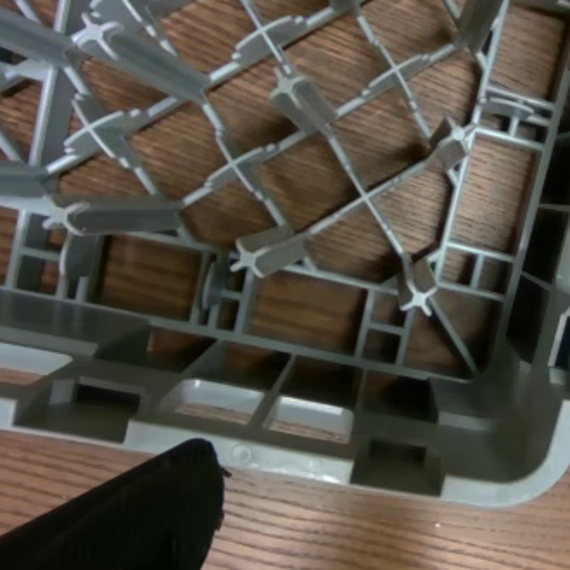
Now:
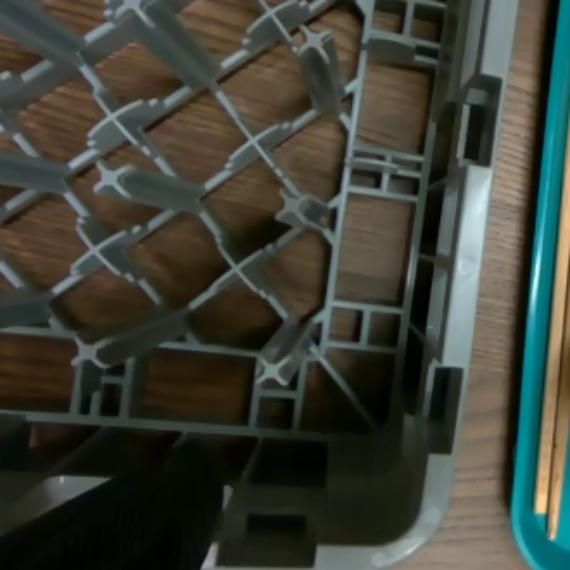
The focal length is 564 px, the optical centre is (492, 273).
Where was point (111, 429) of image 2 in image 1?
[226, 343]
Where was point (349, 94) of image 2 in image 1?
[491, 31]
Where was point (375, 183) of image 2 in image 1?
[502, 127]
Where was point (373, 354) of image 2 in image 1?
[481, 300]
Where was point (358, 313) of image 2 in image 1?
[469, 257]
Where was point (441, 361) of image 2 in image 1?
out of view
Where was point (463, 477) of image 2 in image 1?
hidden
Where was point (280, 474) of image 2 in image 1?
[390, 405]
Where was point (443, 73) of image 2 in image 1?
out of view
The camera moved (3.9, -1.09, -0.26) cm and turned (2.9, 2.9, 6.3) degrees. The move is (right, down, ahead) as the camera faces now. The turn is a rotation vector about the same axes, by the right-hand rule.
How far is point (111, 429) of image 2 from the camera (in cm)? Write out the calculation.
Match in image 1: (226, 343)
Lens distortion: small
Without the rotation = (226, 343) rotated by (-2.9, -2.9, -6.3) degrees = (199, 406)
Shift in x = 199 - 111 = 88 px
Pixels from centre = 199 - 492 = -293 px
Depth = (focal length · move right - pixels from centre · move ahead) / shift = (564 · 3.9 - (-293) · (-0.26)) / 88 = (2199.6 - 76.18) / 88 = 2123.42 / 88 = 24.1 cm
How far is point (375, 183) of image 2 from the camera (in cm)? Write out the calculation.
Match in image 1: (502, 127)
Lens distortion: small
Without the rotation = (502, 127) rotated by (-2.9, -2.9, -6.3) degrees = (459, 158)
Shift in x = 459 - 375 = 84 px
Pixels from centre = 459 - 492 = -33 px
Depth = (focal length · move right - pixels from centre · move ahead) / shift = (564 · 3.9 - (-33) · (-0.26)) / 84 = (2199.6 - 8.58) / 84 = 2191.02 / 84 = 26.1 cm
